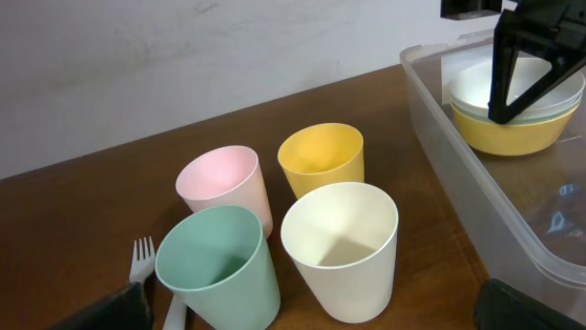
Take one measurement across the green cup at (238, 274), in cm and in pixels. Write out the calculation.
Real span ≈ 10.0 cm
Endpoints: (179, 223), (277, 309)
Span in pixels = √((277 − 179)² + (309 − 223)²) = 130 px
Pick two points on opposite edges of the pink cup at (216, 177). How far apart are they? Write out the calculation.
Real span ≈ 8.0 cm
Endpoints: (185, 167), (265, 195)
Span in pixels = √((265 − 185)² + (195 − 167)²) = 85 px
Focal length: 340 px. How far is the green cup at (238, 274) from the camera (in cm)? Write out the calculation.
Distance from the camera = focal length × real span ÷ span in pixels = 340 × 10.0 ÷ 130 = 26.2 cm
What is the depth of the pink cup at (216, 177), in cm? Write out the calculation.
Distance from the camera = focal length × real span ÷ span in pixels = 340 × 8.0 ÷ 85 = 32.0 cm
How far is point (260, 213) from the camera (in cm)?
31.9
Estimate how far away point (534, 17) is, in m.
0.244
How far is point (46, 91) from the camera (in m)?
0.534
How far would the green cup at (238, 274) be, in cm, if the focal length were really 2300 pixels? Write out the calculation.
Distance from the camera = focal length × real span ÷ span in pixels = 2300 × 10.0 ÷ 130 = 176.9 cm
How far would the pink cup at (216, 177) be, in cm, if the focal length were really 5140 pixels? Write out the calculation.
Distance from the camera = focal length × real span ÷ span in pixels = 5140 × 8.0 ÷ 85 = 483.8 cm
